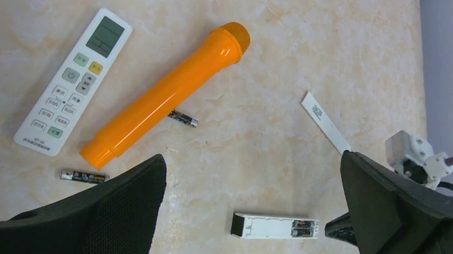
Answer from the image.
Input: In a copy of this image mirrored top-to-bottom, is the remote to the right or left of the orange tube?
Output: Left.
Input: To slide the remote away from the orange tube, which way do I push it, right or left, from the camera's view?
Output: Left.
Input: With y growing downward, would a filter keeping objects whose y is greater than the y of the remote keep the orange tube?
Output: No.
